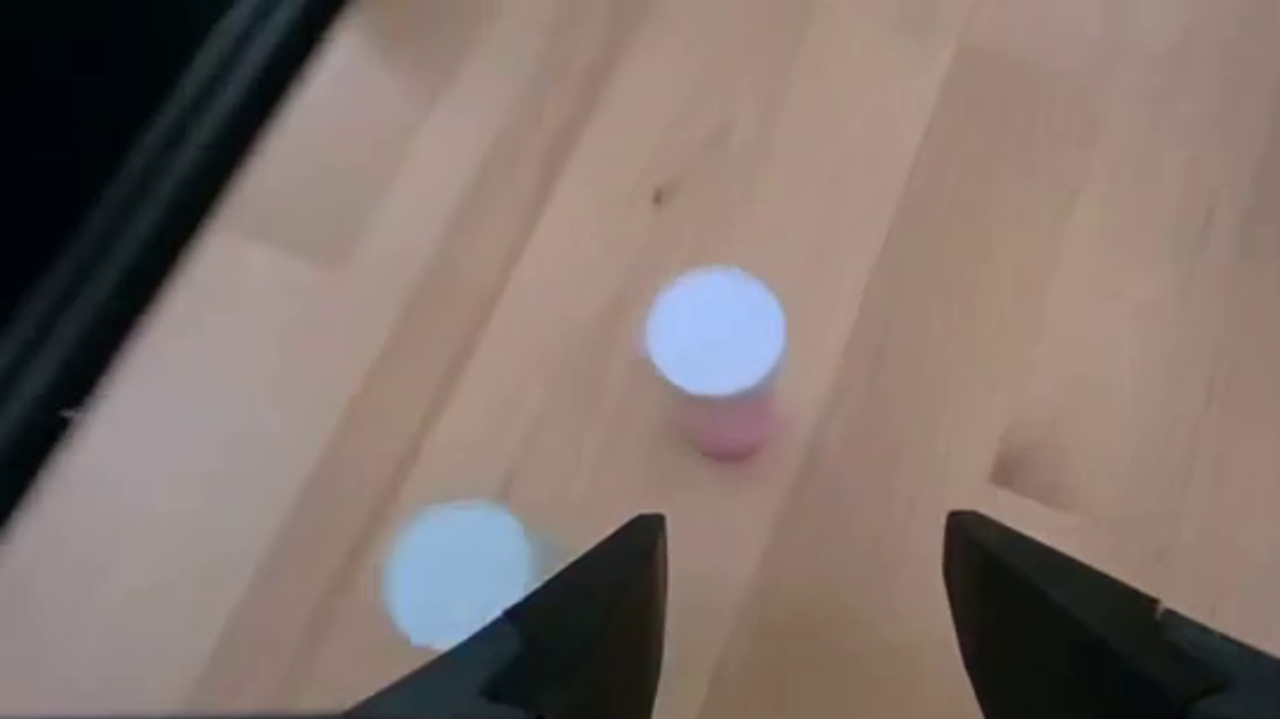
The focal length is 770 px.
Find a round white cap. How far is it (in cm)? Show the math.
Pixel: (459, 567)
Edge pixels: (390, 612), (519, 522)
Apparent span = sqrt((519 - 390)^2 + (612 - 522)^2) = 157 px
Real span: about 2.4 cm
Depth = focal length * real span / apparent span = 770 * 2.4 / 157 = 11.8 cm
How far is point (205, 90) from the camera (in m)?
0.224
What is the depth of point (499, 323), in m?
0.204
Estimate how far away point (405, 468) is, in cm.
19.3
